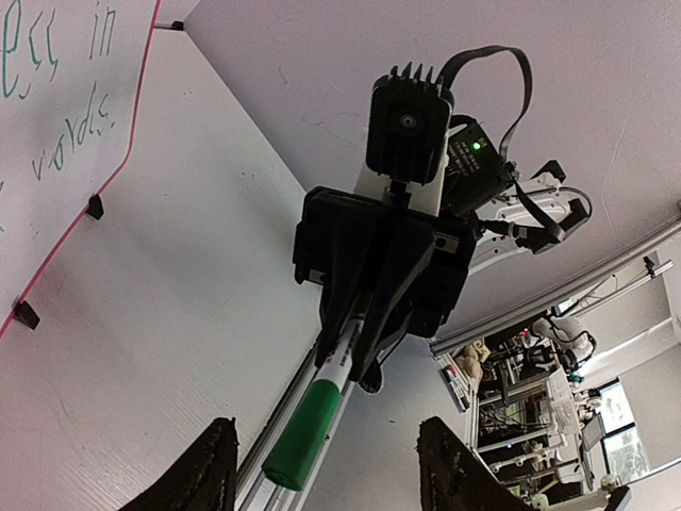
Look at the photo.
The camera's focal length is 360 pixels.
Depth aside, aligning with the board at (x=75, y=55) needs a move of 19.2 cm to the left and 13.2 cm up.
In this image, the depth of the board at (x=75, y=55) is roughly 19.7 cm.
